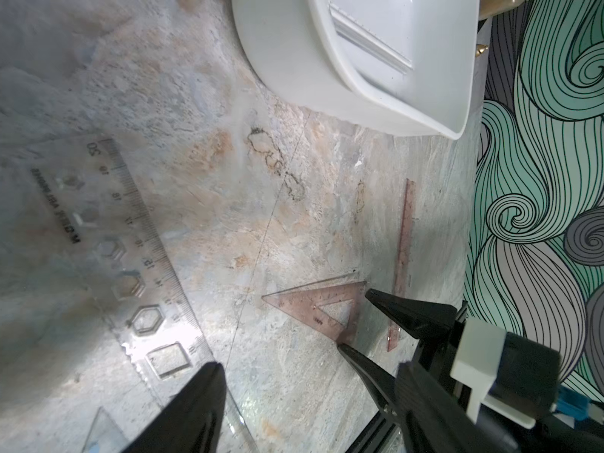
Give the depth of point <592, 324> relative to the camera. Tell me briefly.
Maybe 0.545 m.

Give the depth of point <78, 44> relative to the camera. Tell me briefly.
Maybe 0.096 m.

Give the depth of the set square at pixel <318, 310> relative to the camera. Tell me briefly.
Maybe 0.212 m.

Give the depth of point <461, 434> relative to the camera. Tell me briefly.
Maybe 0.059 m.

